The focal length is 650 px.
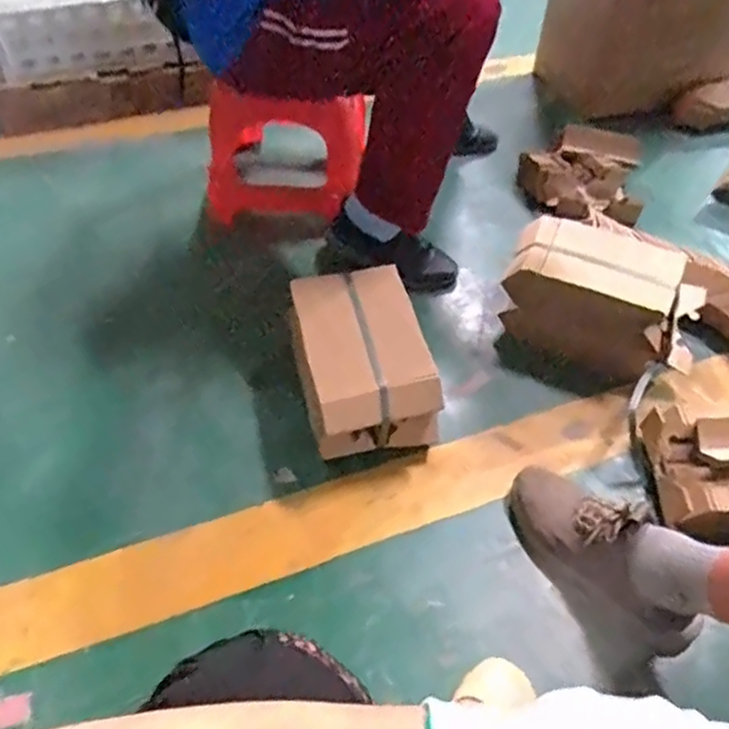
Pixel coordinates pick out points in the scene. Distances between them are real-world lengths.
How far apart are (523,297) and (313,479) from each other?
1.428 feet

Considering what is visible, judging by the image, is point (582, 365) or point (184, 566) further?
point (582, 365)

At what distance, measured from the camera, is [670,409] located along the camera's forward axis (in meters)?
0.914

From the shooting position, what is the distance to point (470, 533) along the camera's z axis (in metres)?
0.833

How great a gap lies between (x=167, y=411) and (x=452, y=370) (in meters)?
0.446

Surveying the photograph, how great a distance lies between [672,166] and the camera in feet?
4.702

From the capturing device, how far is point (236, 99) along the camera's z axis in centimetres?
122.2

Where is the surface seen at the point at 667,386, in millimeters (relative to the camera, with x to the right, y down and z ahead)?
(488, 36, 1045)

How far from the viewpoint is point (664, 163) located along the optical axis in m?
1.440

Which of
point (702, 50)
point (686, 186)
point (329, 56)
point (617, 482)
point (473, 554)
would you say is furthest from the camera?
point (702, 50)

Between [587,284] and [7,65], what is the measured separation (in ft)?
4.354

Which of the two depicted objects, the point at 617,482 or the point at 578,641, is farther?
the point at 617,482

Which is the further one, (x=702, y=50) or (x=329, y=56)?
(x=702, y=50)

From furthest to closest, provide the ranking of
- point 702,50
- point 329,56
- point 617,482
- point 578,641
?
point 702,50 → point 329,56 → point 617,482 → point 578,641

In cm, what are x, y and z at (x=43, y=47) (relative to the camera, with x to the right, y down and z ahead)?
(-70.3, -69.4, 142.2)

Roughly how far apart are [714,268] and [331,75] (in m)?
0.782

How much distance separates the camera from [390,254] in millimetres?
1124

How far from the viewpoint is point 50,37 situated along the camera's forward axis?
4.559 ft

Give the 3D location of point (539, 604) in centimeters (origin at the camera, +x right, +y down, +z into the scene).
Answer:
(20.7, 28.4, 76.8)

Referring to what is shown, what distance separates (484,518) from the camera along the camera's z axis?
0.848 m

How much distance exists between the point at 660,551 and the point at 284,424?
499 millimetres

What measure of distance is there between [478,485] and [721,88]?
1179 mm

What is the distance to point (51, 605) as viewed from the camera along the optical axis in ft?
2.442
